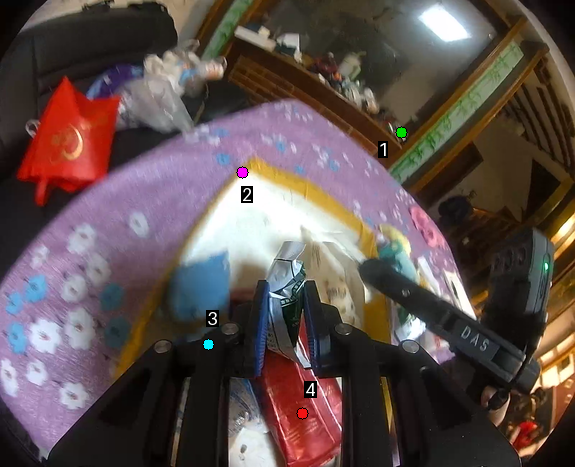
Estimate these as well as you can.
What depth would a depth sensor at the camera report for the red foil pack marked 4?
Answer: 112 mm or so.
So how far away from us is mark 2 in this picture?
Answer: I'd estimate 224 mm.
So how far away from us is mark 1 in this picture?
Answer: Around 1042 mm.
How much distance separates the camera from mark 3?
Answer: I'd estimate 68 mm.
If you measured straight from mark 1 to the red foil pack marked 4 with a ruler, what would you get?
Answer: They're about 1334 mm apart.
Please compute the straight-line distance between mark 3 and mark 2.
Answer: About 189 mm.
